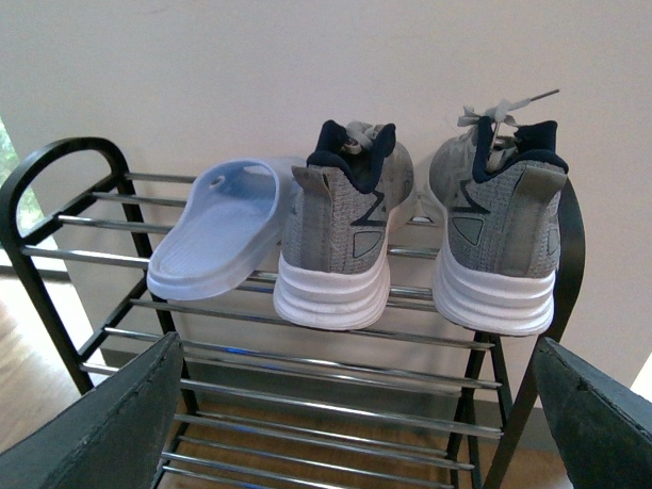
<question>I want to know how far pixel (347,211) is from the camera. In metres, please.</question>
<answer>Roughly 0.253 m.</answer>
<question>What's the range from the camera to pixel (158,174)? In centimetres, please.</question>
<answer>57.3 cm.</answer>
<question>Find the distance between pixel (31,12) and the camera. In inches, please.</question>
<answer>Around 19.4 in.</answer>
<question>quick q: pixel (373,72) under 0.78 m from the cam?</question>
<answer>yes</answer>
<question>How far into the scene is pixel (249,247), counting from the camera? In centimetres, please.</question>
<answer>About 31.2 cm.</answer>
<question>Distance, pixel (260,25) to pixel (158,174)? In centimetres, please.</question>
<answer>Roughly 23.8 cm in a straight line.</answer>
